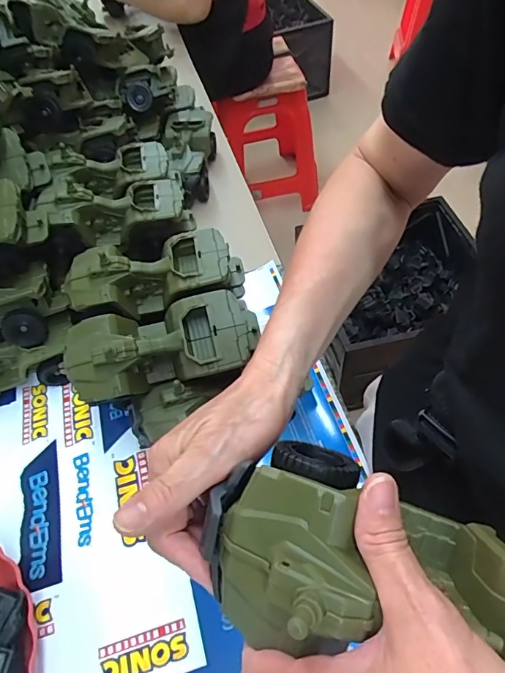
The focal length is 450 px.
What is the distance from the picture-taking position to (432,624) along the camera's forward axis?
0.151 metres

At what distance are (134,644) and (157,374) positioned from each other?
24.4 cm

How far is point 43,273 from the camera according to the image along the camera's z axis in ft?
1.620

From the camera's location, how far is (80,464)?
50.0cm

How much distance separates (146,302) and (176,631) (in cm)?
32.5

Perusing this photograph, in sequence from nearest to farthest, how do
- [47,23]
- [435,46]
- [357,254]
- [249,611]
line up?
[249,611] < [435,46] < [357,254] < [47,23]

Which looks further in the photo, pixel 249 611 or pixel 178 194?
pixel 178 194

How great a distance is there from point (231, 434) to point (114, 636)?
1.004ft

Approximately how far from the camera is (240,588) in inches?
7.89

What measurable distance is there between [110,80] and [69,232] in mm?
347

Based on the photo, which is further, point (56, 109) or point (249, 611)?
point (56, 109)

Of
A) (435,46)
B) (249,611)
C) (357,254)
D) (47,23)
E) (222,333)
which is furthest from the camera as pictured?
(47,23)

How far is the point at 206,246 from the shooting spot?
0.486 m

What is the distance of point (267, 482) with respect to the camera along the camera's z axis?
19.9 centimetres

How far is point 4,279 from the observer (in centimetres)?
49.4

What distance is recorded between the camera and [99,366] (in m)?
0.420

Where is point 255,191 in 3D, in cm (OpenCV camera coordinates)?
(0.9, -51.5, 159.7)

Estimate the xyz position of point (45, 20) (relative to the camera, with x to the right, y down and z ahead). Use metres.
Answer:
(-0.304, -0.465, 0.664)

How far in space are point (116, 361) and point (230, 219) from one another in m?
0.587

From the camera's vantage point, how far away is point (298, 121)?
1507mm

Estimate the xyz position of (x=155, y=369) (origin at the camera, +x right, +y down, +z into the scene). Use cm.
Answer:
(-10.0, 3.4, 46.7)

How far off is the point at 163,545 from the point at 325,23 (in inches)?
89.34

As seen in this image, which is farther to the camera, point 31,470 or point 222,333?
point 31,470
